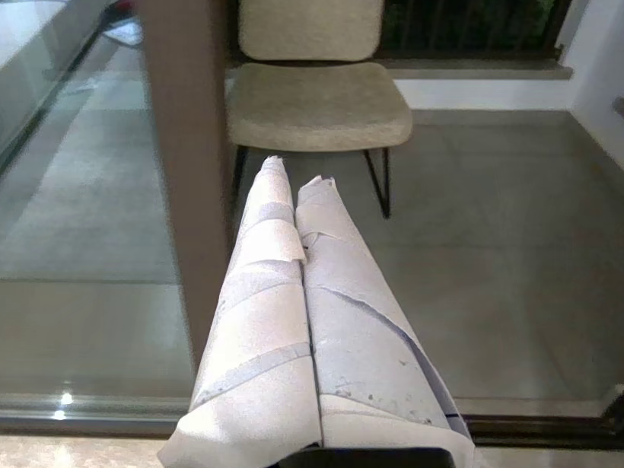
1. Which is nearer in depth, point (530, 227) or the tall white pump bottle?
I can't find the tall white pump bottle in this picture.
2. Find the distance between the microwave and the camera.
I can't spot any microwave.
